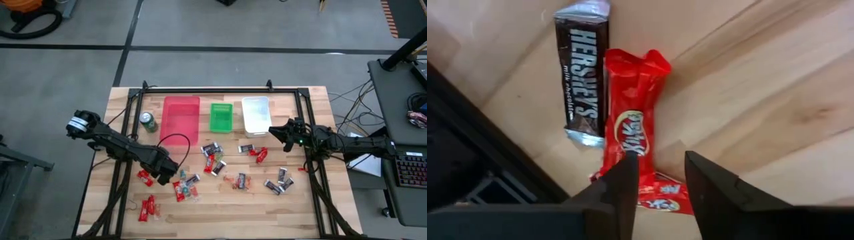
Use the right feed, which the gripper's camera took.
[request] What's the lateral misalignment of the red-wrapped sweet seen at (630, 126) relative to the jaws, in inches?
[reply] Left 0.7 inches.
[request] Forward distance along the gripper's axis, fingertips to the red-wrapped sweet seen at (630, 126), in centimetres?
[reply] 1.6 centimetres.
